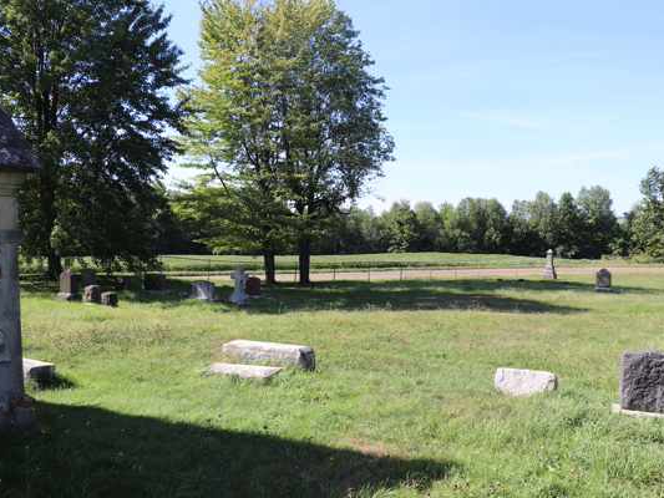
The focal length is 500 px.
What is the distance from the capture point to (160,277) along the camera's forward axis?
18830mm

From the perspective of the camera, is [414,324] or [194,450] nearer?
[194,450]

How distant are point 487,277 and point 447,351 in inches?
946

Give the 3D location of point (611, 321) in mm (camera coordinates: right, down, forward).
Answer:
(7893, 2061, 14001)

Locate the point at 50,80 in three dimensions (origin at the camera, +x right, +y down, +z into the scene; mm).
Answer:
(-9418, -5651, 17066)

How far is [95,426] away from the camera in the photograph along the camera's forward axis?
5032 mm

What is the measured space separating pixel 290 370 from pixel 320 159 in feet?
55.2

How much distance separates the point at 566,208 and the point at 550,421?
254 ft

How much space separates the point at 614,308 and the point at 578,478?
1482 centimetres

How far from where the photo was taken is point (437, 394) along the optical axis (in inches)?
259

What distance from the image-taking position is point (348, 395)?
21.5ft

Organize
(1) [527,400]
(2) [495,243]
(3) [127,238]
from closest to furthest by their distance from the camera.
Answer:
(1) [527,400]
(3) [127,238]
(2) [495,243]

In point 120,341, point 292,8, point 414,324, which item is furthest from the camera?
point 292,8

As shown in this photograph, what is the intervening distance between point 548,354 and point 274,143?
1649cm

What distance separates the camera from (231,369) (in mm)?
7417

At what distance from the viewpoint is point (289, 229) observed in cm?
2148

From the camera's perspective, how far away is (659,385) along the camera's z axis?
5.66m

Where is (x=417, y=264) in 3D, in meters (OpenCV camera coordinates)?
(8.15, 1.47, 47.40)

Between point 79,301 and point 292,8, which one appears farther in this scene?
point 292,8

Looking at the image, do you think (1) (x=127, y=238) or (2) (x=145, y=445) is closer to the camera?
(2) (x=145, y=445)

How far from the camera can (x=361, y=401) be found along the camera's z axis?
6.18 m

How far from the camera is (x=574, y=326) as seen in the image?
13194 mm

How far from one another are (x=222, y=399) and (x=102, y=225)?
14.9 metres
